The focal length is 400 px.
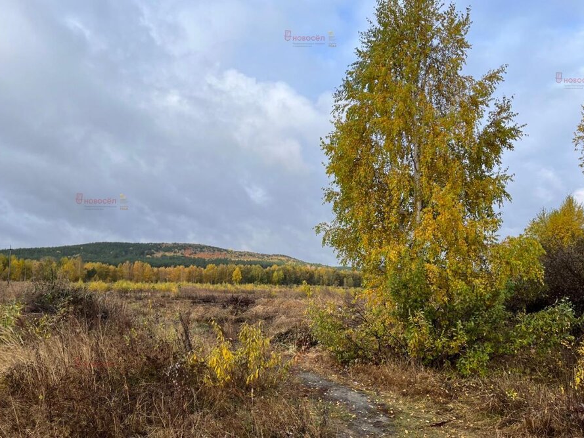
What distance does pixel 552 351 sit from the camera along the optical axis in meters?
7.85

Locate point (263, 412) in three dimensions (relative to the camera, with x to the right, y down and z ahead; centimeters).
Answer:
(-31, 215, 440)

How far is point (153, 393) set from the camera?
4.56 m

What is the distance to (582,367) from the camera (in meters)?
5.10

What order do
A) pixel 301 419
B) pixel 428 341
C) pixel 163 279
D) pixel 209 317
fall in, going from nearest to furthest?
1. pixel 301 419
2. pixel 428 341
3. pixel 209 317
4. pixel 163 279

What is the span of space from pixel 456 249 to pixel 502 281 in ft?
3.36

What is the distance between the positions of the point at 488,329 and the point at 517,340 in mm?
498

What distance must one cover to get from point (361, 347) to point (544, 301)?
5730 mm

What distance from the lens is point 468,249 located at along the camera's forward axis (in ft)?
27.1

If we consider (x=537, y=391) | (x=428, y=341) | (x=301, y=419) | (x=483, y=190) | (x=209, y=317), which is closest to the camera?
(x=301, y=419)

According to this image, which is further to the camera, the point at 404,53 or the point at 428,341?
the point at 404,53

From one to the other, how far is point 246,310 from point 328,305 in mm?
14170

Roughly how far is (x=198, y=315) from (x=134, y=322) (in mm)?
10961

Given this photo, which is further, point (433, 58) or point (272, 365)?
point (433, 58)

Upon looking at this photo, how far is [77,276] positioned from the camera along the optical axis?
205 feet

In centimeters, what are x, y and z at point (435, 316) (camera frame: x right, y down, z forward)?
(273, 184, 761)

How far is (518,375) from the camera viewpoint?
21.4ft

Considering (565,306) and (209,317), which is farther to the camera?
(209,317)

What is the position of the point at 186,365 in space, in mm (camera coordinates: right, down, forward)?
(-1370, 1909, 5134)

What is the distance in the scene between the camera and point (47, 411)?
3.97m

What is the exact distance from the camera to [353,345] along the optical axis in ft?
27.0

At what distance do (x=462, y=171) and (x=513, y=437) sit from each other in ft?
19.4

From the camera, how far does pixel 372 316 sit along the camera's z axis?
27.5ft
